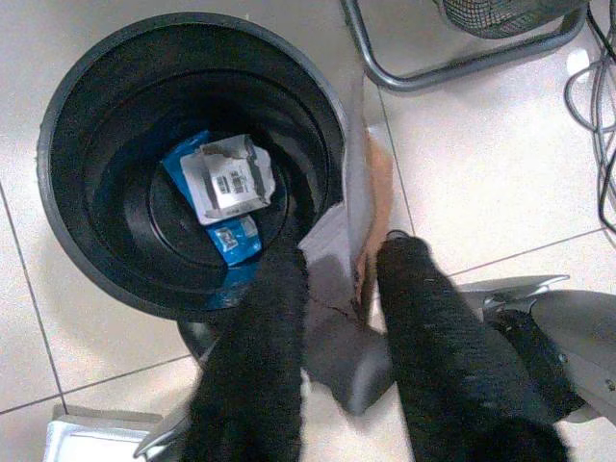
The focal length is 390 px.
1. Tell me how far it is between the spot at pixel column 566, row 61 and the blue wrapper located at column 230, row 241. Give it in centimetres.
63.2 cm
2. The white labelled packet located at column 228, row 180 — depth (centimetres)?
50.4 cm
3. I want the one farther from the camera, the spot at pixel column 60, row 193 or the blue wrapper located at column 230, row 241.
the blue wrapper located at column 230, row 241
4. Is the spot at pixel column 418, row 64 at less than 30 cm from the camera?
no
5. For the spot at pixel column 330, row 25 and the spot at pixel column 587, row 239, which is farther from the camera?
the spot at pixel column 587, row 239
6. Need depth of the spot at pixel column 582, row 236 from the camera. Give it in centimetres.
66.8 cm
